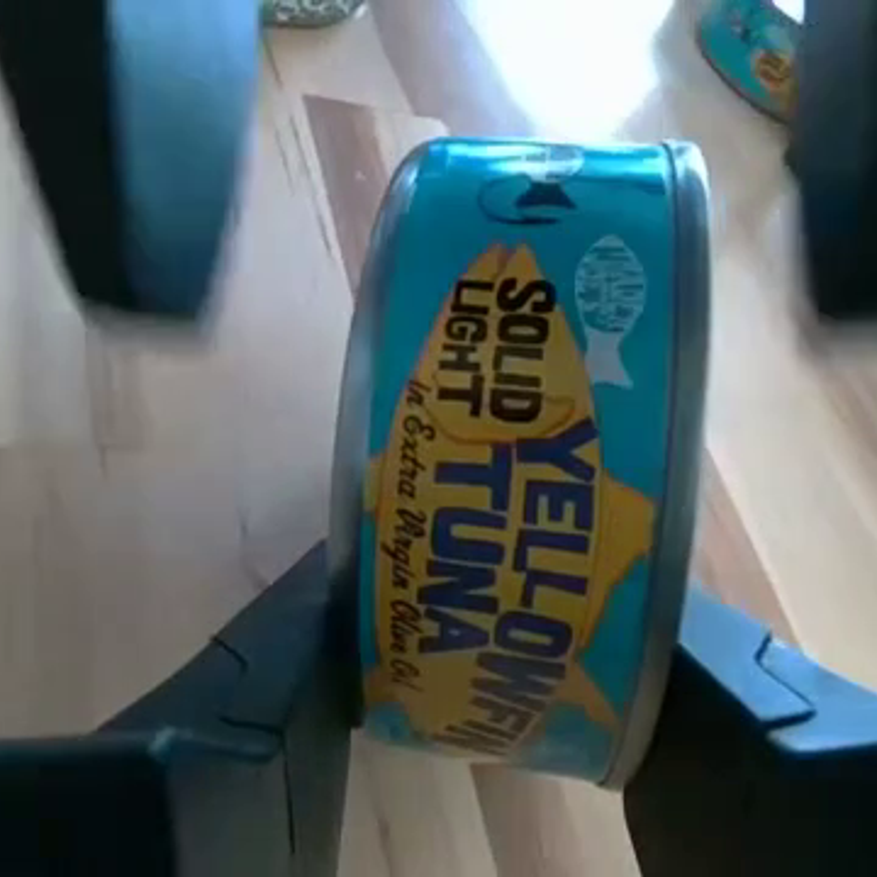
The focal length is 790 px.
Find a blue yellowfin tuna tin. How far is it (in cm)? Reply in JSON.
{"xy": [522, 390], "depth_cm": 7.0}
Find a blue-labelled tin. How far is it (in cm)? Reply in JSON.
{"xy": [756, 59], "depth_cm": 31.8}
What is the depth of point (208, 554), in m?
0.135
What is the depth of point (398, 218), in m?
0.075
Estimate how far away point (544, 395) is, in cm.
7.0
